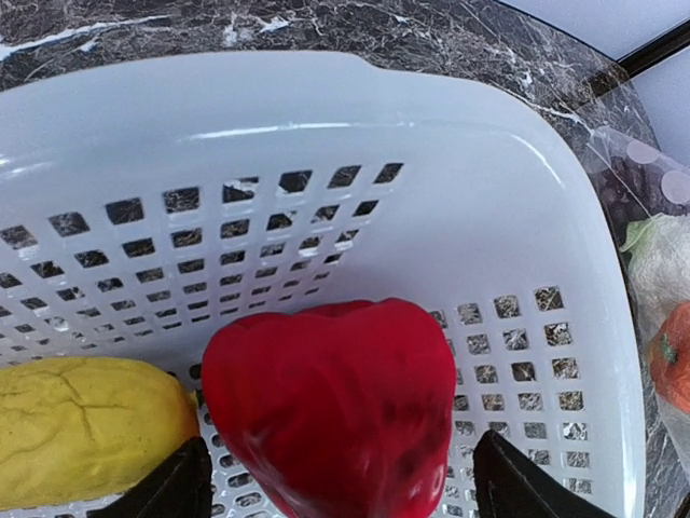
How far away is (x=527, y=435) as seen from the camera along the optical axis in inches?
3.82

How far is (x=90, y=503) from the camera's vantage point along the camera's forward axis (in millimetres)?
102

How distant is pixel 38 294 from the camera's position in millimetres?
64

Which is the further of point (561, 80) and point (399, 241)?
point (561, 80)

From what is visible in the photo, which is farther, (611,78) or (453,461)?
(611,78)

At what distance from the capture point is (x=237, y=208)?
69 millimetres

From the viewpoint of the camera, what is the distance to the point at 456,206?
0.308ft

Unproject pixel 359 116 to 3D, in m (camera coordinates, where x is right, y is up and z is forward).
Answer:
(0.004, 0.025, 0.061)

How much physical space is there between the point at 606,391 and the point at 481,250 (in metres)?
0.055

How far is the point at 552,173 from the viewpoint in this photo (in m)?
0.079

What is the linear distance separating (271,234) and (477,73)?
23.3 centimetres

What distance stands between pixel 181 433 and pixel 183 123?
8.5 cm

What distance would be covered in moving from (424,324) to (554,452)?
0.061 m

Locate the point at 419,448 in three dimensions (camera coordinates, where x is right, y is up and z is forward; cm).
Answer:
(2.1, -4.6, 8.2)

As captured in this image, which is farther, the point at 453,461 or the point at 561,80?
the point at 561,80

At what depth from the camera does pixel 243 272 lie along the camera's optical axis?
92mm

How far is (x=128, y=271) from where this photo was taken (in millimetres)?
72

